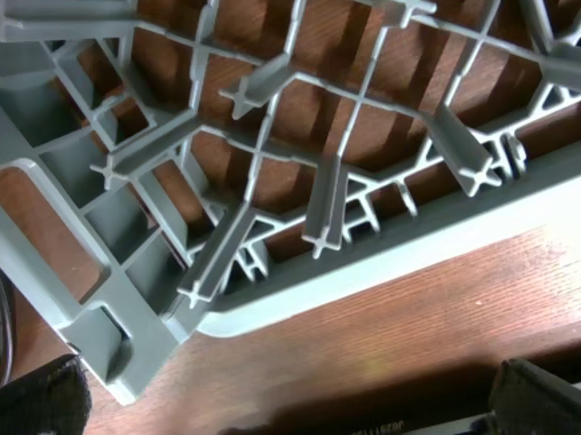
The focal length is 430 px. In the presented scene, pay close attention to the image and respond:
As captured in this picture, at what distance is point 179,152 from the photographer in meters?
0.228

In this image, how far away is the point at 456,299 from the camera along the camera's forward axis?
254 mm

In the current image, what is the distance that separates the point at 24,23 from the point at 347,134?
0.132m

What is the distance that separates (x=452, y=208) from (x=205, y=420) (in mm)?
245

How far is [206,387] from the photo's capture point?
31.3 centimetres

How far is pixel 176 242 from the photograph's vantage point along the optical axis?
24.1cm

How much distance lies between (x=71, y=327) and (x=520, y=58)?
0.224m

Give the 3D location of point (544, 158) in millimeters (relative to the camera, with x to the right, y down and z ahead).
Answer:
(121, -28, 206)

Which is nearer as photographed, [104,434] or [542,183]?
[542,183]

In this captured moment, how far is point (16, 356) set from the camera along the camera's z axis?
1.058 feet

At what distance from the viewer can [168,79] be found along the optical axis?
220mm

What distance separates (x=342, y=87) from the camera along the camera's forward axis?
19.5cm

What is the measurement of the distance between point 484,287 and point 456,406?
8.4 centimetres

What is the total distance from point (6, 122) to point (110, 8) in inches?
2.49

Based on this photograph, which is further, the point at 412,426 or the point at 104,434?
the point at 104,434

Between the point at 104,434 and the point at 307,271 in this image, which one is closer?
the point at 307,271

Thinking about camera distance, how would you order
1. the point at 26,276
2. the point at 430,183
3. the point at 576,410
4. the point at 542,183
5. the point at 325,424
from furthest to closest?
the point at 325,424 → the point at 430,183 → the point at 542,183 → the point at 26,276 → the point at 576,410

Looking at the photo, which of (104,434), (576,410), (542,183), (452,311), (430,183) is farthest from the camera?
(104,434)

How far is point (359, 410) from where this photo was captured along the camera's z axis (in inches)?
11.85

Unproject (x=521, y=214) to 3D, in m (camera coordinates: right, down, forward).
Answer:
(0.105, -0.001, 0.196)

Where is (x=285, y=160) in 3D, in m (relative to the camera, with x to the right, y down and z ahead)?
(-0.003, -0.028, 0.212)

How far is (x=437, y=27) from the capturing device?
0.182 meters
